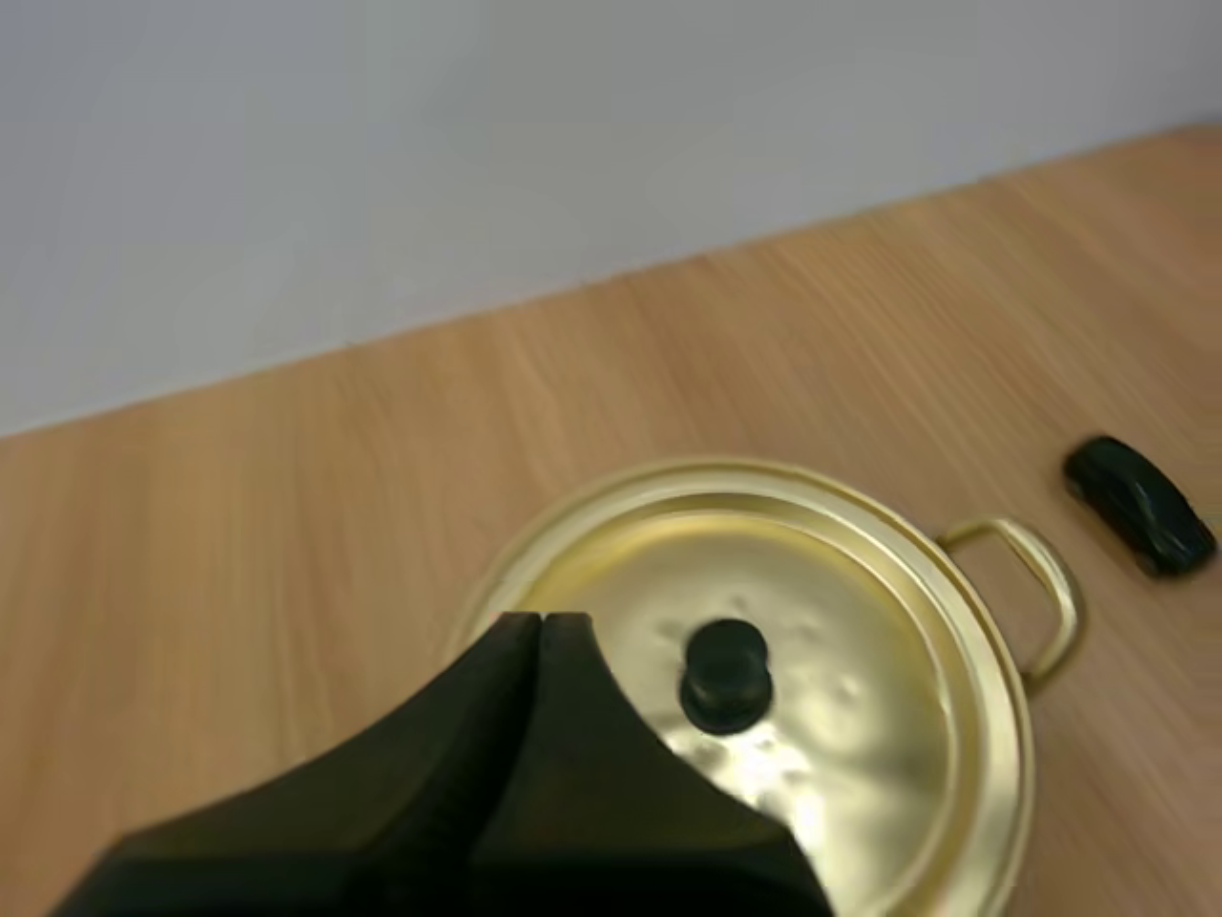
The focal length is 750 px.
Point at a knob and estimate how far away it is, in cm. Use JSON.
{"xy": [726, 673], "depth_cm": 21.0}
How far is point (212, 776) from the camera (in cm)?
28.7
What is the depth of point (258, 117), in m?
0.325
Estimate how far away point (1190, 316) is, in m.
0.400
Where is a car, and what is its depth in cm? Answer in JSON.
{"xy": [1140, 501], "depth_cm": 31.0}
